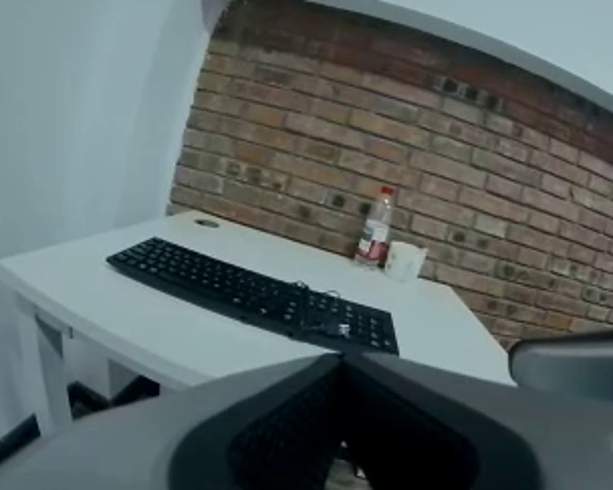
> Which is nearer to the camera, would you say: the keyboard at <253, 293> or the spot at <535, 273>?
the keyboard at <253, 293>
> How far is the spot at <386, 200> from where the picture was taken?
74.1 cm
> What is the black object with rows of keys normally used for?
It is normally used for typing text and commands into a computer.
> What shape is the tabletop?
Rectangular
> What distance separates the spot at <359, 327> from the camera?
42.8 cm
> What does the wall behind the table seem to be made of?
It seems to be made of bricks.
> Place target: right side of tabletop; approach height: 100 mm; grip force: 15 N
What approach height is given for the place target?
100 mm
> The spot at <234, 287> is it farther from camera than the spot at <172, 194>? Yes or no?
no
